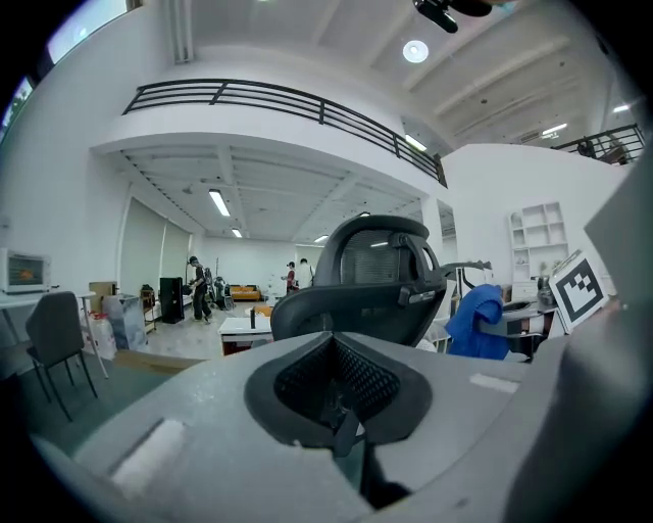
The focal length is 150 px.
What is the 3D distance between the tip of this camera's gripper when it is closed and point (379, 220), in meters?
0.235

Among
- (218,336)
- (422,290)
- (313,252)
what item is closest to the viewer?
(422,290)

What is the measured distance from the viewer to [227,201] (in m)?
3.153

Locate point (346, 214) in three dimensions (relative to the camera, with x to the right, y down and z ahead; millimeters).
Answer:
(496, -1262, 4190)

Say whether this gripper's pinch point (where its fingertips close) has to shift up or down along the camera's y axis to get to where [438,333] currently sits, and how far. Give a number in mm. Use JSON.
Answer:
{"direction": "down", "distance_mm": 588}

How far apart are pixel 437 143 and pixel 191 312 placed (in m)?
9.186

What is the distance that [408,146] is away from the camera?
2702 mm

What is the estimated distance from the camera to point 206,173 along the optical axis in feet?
6.640

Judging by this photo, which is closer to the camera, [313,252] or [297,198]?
[297,198]

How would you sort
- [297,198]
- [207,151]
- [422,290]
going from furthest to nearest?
[297,198], [207,151], [422,290]

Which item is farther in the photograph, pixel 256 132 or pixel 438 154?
pixel 438 154

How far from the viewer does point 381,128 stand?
90.67 inches

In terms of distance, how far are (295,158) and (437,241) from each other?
8.762ft

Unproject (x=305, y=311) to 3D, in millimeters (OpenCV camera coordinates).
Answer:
(-33, 75, 215)

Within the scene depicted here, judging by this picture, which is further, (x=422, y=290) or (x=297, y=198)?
(x=297, y=198)

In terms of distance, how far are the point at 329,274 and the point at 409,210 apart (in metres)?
3.983

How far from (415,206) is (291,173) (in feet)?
9.488

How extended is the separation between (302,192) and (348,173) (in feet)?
3.566

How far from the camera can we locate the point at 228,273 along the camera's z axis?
15.906 feet

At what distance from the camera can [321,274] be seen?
1.001 ft

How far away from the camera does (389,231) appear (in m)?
0.312

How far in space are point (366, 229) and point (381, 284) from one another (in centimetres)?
11.2

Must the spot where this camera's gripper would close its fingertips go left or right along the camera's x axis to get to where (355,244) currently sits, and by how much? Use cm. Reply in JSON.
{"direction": "right", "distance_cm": 4.7}

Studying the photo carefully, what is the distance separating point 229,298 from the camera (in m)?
4.238

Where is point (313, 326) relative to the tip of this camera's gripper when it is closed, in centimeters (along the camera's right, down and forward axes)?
(-3.2, 5.7, 13.1)

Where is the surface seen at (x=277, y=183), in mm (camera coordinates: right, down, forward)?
(-964, -1419, 2638)

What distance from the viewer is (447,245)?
15.493 feet
